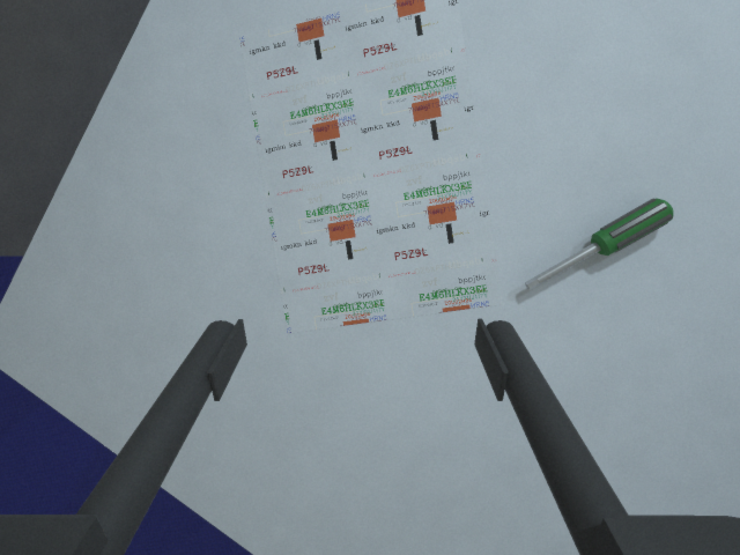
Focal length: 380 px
1. Relative to the gripper, how far over to the left or right is the screwdriver? [meters]
right 0.205
2. For alignment with pixel 165,72, would you move the gripper left or right?
left
3. how to center the jaws on pixel 324,13? left or right, up or down, how much
[meters]
left 0.041, up 0.133
4. what sideways move puts the gripper in line with pixel 726,342? [meters]
right 0.311
5. by how far is pixel 726,342 above or below the gripper axis in the wrist cam image
[meters]
down 0.131
6. how far ahead of the gripper tips is the screwdriver along its axis
[meters] Leave out the unit.
0.207
